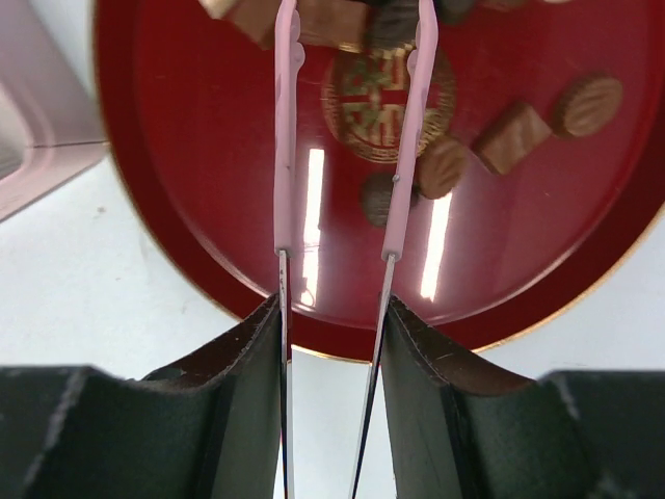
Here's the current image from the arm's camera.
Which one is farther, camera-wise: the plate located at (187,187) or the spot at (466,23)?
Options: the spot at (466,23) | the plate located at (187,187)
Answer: the plate located at (187,187)
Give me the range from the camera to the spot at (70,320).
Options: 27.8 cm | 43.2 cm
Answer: 27.8 cm
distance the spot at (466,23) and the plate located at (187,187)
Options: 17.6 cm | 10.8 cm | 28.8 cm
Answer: 17.6 cm
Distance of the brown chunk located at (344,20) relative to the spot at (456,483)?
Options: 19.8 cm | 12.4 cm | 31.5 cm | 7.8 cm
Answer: 19.8 cm
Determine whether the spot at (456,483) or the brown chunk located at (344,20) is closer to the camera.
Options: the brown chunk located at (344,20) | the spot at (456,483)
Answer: the spot at (456,483)
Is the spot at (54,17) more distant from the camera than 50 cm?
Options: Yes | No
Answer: No
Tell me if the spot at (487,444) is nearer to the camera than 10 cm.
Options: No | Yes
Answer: Yes
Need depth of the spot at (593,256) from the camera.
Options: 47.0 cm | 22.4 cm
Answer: 22.4 cm
